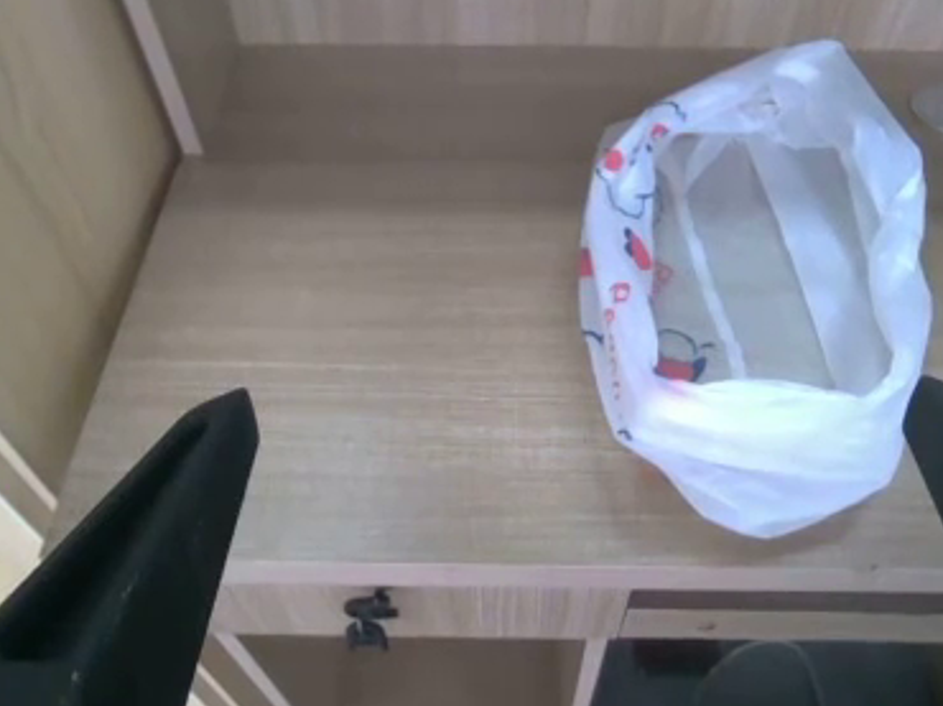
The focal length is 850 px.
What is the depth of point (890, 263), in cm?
47.6
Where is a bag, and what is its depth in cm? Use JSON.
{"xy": [750, 276], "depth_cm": 53.5}
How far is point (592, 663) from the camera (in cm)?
65.2
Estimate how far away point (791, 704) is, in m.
1.075
